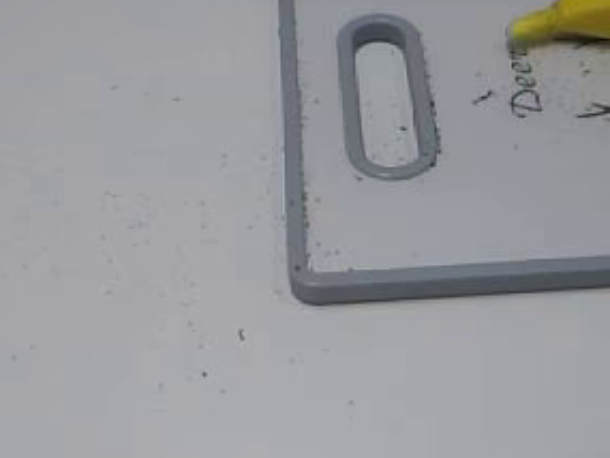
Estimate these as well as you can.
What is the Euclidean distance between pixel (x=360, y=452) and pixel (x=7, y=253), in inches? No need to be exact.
7 inches.
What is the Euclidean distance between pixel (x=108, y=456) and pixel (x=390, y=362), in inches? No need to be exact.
4 inches.
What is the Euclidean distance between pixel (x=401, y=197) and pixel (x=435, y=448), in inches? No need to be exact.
5 inches.
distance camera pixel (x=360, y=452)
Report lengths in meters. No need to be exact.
0.38 meters.
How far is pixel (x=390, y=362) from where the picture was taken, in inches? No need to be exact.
16 inches.
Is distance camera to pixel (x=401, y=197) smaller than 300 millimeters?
No.
